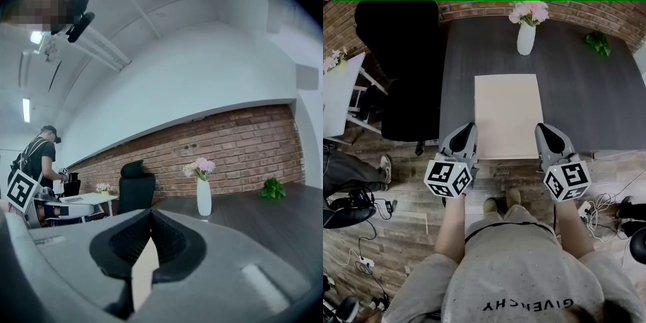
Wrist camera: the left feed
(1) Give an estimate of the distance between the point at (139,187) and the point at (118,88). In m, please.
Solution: 1.434
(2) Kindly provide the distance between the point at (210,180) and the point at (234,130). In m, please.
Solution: 0.459
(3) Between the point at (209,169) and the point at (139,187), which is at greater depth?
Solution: point at (139,187)
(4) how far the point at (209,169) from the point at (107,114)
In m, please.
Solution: 1.471
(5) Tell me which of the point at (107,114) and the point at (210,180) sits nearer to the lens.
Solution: point at (210,180)
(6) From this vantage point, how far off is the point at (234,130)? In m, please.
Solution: 0.687
